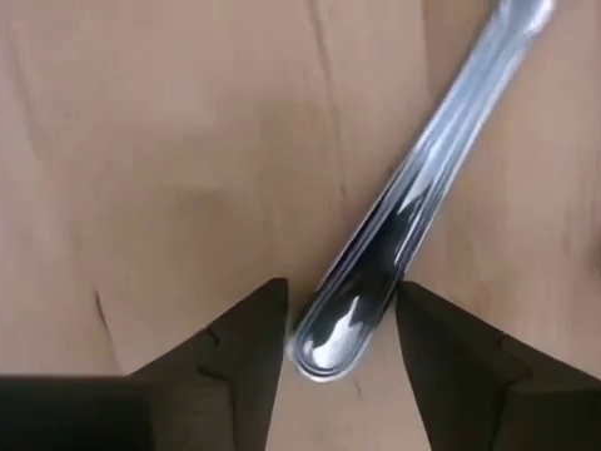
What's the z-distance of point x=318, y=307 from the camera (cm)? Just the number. 9
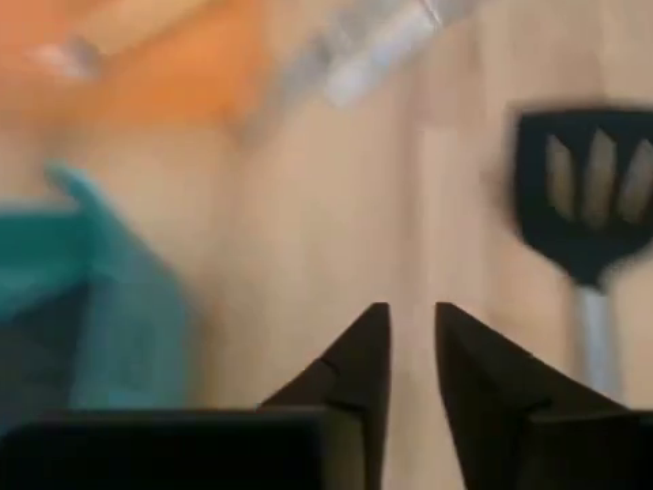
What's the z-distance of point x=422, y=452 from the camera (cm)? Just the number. 26
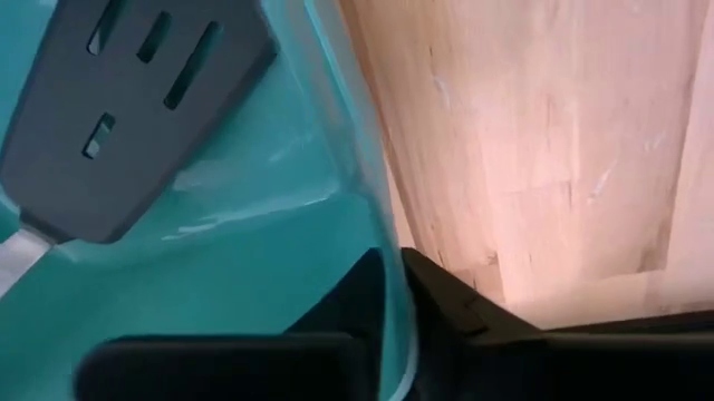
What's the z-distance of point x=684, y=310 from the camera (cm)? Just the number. 24
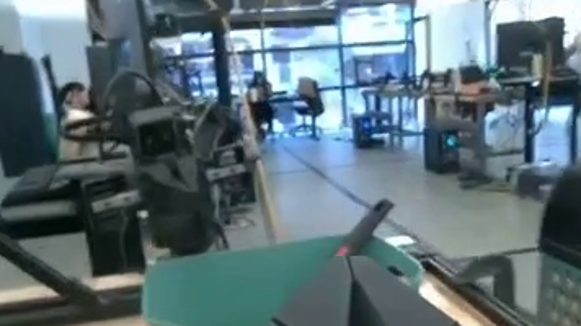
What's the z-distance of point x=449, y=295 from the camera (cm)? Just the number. 73
